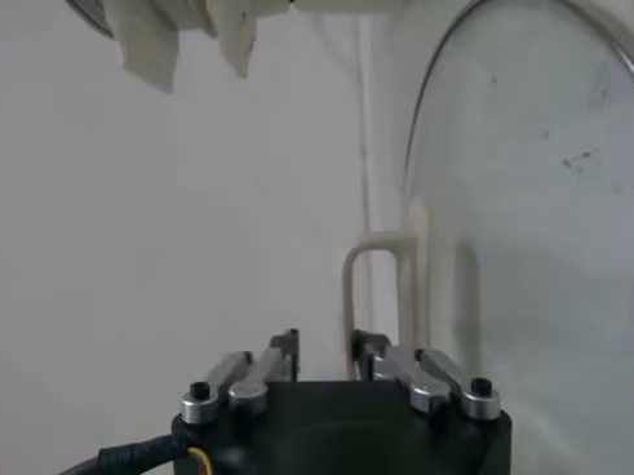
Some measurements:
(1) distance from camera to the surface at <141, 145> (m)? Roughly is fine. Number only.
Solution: 0.58
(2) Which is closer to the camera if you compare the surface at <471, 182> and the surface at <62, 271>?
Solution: surface at <471, 182>
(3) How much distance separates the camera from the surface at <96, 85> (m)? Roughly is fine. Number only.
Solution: 0.57
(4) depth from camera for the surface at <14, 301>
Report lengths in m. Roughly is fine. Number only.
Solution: 0.60
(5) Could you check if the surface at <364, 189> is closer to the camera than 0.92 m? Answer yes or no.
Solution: yes
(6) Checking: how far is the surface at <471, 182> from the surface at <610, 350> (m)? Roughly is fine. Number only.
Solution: 0.11
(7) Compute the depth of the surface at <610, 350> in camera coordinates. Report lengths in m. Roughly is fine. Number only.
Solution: 0.13
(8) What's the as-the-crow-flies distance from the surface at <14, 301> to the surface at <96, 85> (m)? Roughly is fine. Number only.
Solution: 0.33
